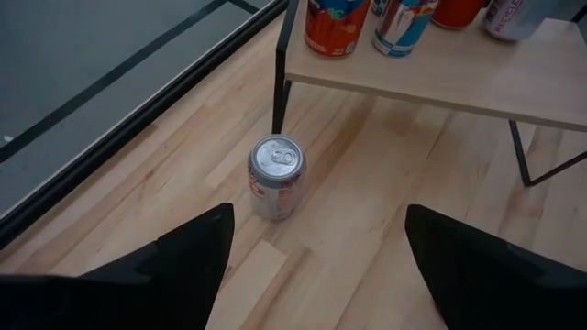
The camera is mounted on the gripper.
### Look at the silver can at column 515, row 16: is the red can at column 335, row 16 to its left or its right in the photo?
left

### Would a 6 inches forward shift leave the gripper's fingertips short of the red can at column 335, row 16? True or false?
True

